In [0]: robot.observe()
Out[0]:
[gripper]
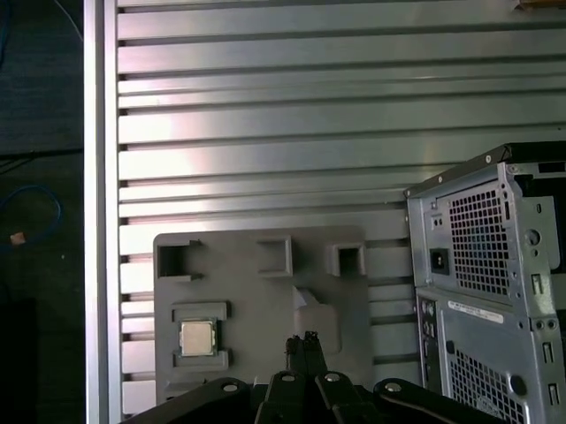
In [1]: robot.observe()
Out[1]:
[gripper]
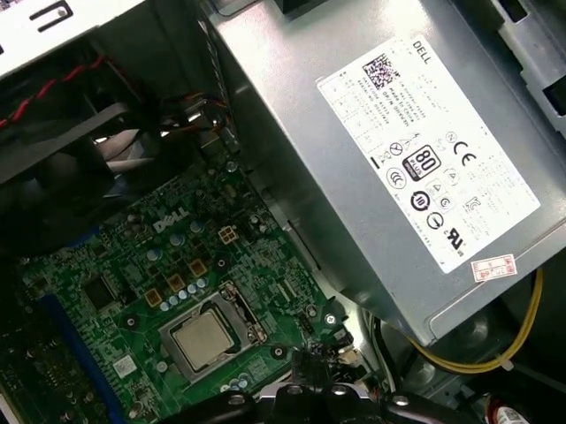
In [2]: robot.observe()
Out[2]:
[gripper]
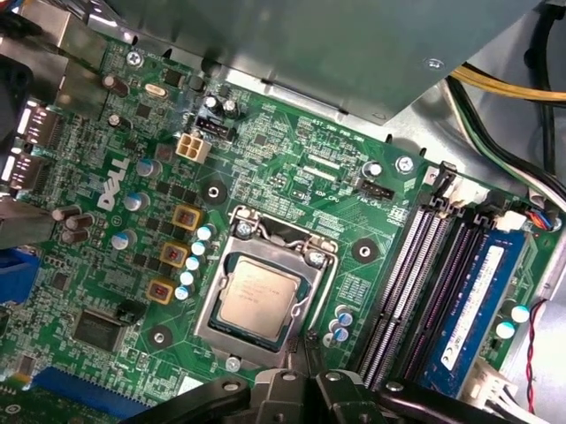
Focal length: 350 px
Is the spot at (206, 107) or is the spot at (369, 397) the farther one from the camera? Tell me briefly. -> Probably the spot at (206, 107).
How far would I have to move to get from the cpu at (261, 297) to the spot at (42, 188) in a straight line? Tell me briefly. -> Around 116 mm, point to point.
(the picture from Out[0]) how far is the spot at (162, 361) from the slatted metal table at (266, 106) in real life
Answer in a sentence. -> My estimate is 288 mm.
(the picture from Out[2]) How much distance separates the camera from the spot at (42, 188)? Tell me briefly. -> 165 mm.
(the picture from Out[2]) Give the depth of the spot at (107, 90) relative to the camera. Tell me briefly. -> 160 mm from the camera.
